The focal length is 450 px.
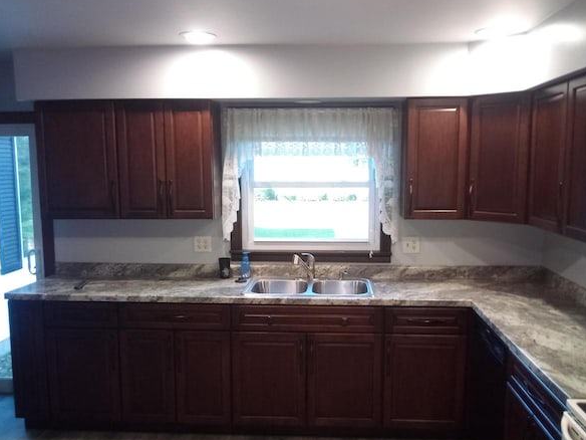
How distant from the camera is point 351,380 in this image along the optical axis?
2.78 meters

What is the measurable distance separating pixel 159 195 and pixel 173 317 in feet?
2.71

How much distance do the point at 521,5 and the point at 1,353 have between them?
4.28 m

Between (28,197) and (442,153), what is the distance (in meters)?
3.03

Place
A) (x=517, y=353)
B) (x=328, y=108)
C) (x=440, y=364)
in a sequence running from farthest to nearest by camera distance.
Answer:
(x=328, y=108) → (x=440, y=364) → (x=517, y=353)

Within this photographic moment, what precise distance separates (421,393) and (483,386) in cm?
36

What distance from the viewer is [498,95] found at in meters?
2.74

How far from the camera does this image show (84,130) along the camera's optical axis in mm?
3064

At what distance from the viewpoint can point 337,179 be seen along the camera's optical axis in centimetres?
333

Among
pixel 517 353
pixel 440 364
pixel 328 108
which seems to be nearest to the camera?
pixel 517 353

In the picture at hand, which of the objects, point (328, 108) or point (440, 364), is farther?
point (328, 108)

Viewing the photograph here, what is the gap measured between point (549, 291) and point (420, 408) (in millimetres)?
1104

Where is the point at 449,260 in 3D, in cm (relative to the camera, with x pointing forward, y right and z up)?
(324, 113, -29)

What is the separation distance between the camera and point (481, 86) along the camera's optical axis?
113 inches

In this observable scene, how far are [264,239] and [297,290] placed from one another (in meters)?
0.48

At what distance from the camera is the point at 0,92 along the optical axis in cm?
336

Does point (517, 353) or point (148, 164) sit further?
point (148, 164)

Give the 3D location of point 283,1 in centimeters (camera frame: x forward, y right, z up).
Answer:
(216, -4, 104)

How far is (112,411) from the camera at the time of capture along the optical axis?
9.52 ft

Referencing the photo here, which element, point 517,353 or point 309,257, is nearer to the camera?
point 517,353

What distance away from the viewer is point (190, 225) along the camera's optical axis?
336 cm

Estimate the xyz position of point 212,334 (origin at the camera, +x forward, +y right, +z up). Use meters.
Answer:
(2.81, -0.50, -0.71)

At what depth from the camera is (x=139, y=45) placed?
118 inches
